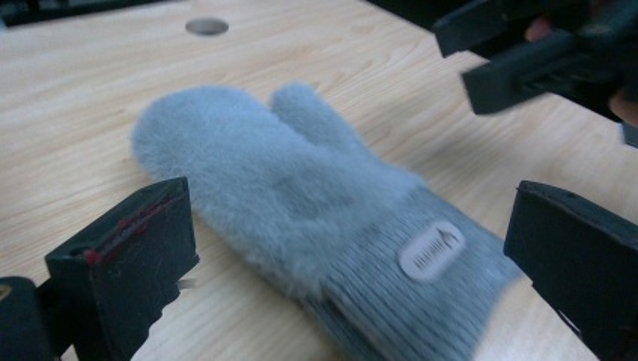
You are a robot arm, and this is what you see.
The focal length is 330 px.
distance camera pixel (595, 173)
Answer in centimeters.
28.5
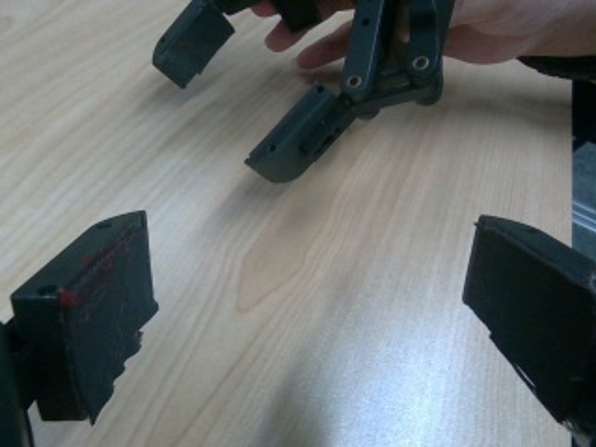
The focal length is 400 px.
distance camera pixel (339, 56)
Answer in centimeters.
25.8
